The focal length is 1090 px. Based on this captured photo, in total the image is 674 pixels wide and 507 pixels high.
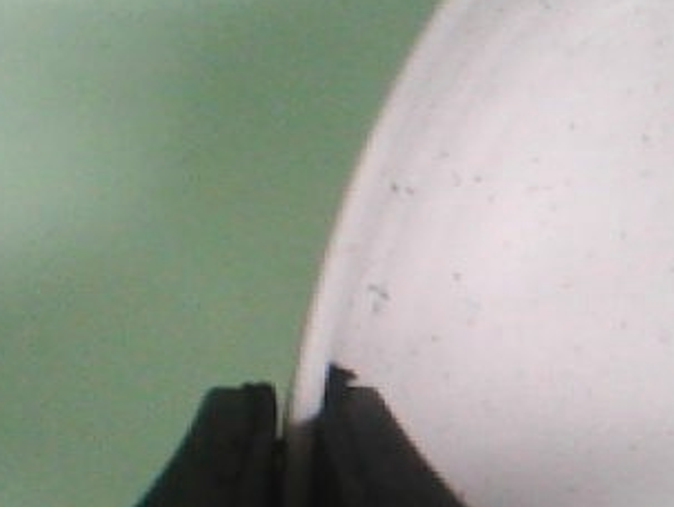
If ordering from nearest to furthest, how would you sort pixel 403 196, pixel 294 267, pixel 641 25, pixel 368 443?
pixel 368 443, pixel 403 196, pixel 641 25, pixel 294 267

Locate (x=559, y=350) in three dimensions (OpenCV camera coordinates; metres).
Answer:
(0.034, 0.015, 0.168)

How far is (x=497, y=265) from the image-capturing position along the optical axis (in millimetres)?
161

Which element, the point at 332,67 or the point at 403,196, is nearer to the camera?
the point at 403,196

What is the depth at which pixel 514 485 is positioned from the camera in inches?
6.49

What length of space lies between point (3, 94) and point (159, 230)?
0.046 meters

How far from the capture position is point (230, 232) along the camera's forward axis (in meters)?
0.257

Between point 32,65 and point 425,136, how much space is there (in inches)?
4.95

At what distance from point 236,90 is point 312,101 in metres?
0.020

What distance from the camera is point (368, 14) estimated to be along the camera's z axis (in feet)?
0.927

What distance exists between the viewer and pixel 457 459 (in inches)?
6.27

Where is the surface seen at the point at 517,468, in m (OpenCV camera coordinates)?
(0.027, 0.032, 0.165)

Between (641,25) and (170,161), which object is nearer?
(641,25)

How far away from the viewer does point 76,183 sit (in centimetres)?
24.4

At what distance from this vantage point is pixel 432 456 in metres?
0.157

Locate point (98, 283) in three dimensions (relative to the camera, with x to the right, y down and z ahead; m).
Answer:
(-0.053, 0.007, 0.242)

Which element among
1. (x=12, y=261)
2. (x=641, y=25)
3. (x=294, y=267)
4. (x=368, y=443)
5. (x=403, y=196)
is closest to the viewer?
(x=368, y=443)

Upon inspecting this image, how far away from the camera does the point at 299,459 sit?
11.5 centimetres

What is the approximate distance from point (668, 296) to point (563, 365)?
0.023m

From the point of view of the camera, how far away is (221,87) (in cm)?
26.2

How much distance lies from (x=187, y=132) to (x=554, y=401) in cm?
12.3

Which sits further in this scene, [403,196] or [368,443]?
[403,196]

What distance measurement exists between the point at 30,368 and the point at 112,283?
0.026 m
